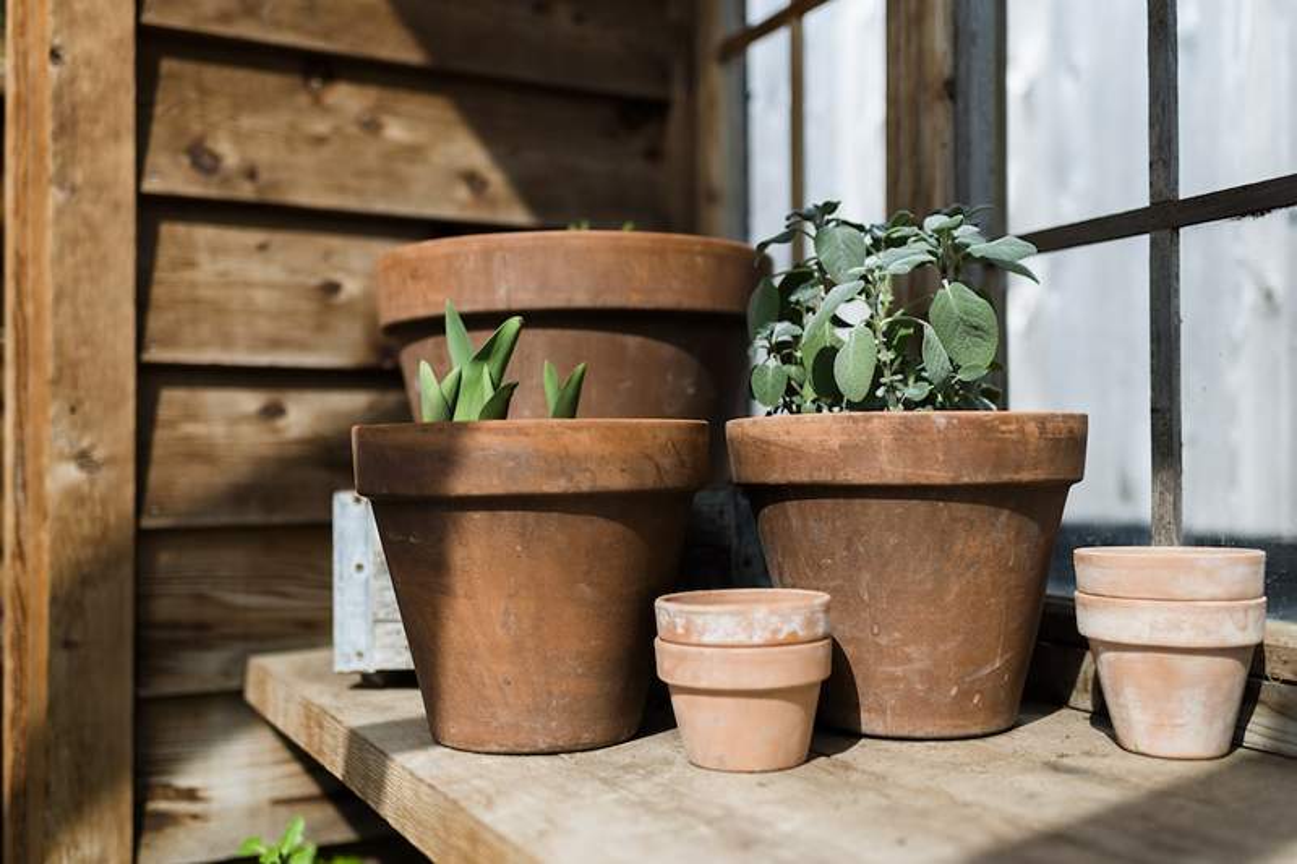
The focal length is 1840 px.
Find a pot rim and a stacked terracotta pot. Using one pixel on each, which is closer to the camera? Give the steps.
Pot rim: pixel (556, 276), depth ~ 124.2 cm
Stacked terracotta pot: pixel (1172, 641), depth ~ 102.5 cm
Depths: 102.5 < 124.2
Answer: stacked terracotta pot
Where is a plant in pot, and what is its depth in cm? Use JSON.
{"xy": [902, 470], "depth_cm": 106.0}
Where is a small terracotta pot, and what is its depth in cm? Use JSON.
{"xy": [530, 566], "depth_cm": 107.1}
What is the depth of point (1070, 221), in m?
1.28
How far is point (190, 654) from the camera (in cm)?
143.0
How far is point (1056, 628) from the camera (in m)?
1.21
